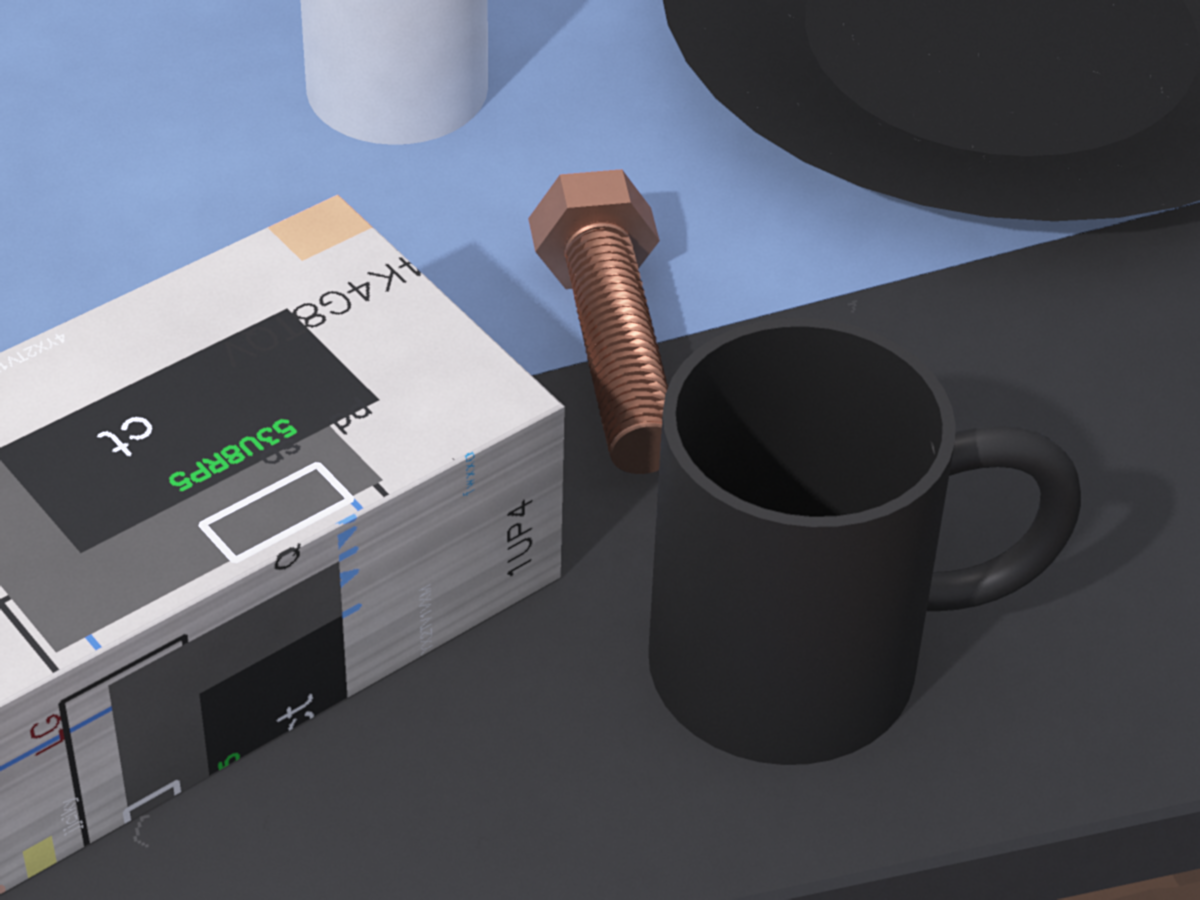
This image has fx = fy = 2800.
closer: the bolt located at (610, 302) or the mug located at (818, 593) = mug
relative depth pixel (414, 58) wrt pixel (441, 604) (centimetres) = 12.6
pixel (650, 430) observed depth (centimetres) = 73.8
d(the bolt located at (610, 302), pixel (320, 391)) (centimetres) = 11.3
